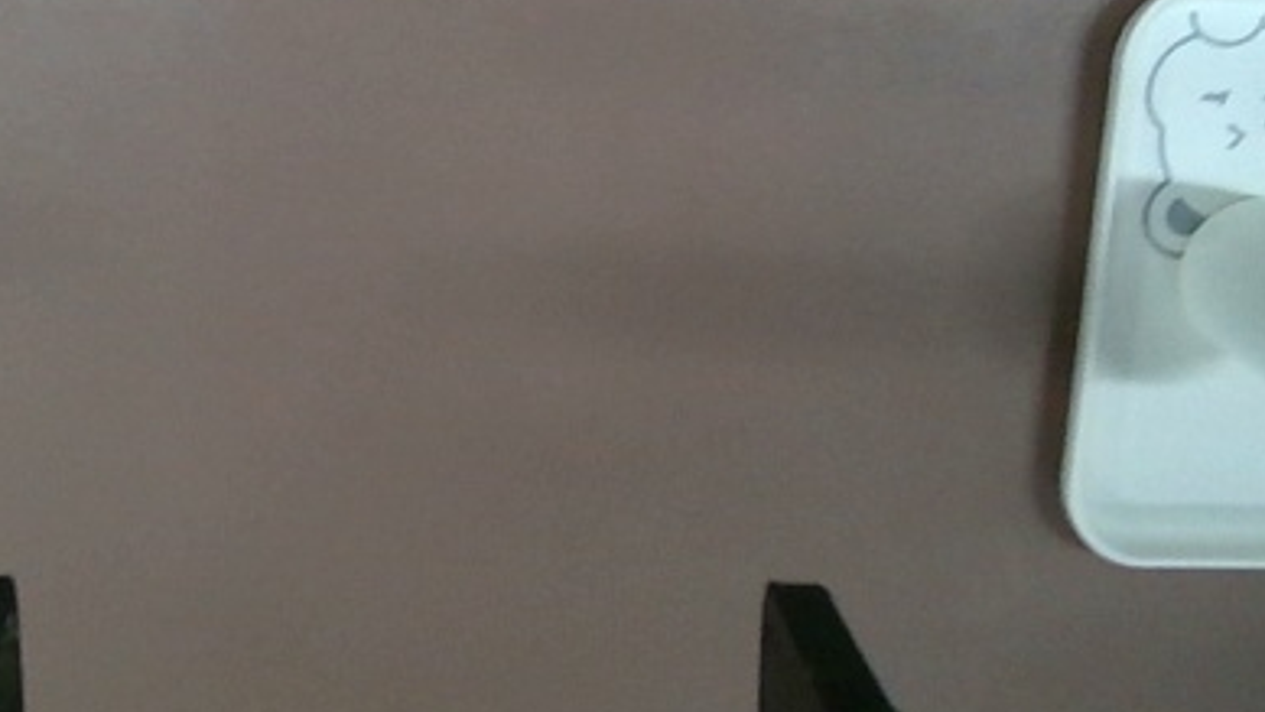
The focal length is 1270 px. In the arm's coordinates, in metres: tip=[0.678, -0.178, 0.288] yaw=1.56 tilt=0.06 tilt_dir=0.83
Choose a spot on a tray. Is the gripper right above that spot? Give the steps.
Tray: pixel (1143, 502)
Where the gripper would land: (406, 246)
Gap right in the image ≈ 0.277 m
Gap up in the image ≈ -0.107 m
Image right, in the arm's axes = (cos(yaw), sin(yaw)) = (cos(1.56), sin(1.56)) = (0.011, 1.000)
Image up, in the arm's axes = (-sin(yaw), cos(yaw)) = (-1.000, 0.011)
Move = gap right × image right + gap up × image up = 0.277 × (0.011, 1.000) + (-0.107) × (-1.000, 0.011) = (0.110, 0.276) m
New position = tip + move = (0.678, -0.178) + (0.110, 0.276) = (0.788, 0.098) m
Distance to move = √(0.110² + 0.276²) = 0.297 m
Lined up (within 0.02 m)? 0.297 ≥ 0.02, so no
